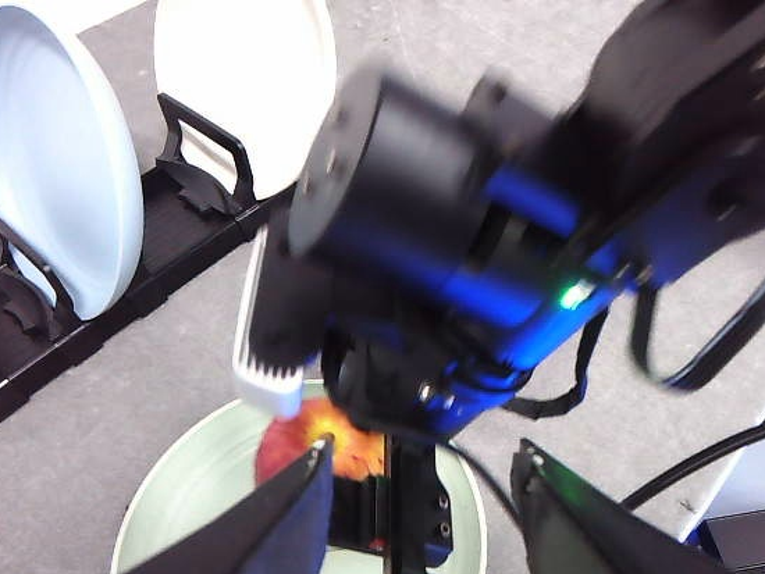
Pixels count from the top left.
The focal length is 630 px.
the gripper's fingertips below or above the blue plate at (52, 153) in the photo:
Below.
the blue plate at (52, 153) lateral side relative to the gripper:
Left.
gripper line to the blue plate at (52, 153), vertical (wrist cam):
Up: 1.4 inches.
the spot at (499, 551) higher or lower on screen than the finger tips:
Lower.
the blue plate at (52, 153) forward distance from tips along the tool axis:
13.3 inches.
